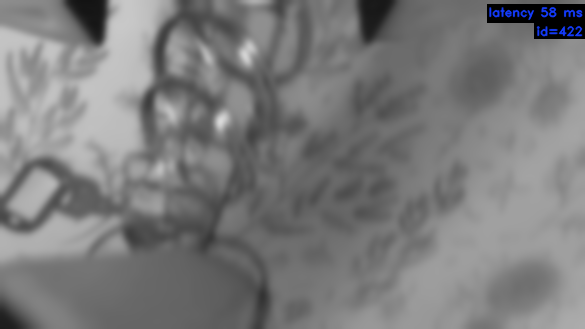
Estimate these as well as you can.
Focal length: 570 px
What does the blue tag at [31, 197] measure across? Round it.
Just about 2 cm.

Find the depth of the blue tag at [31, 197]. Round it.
The camera is 27 cm from the blue tag at [31, 197].

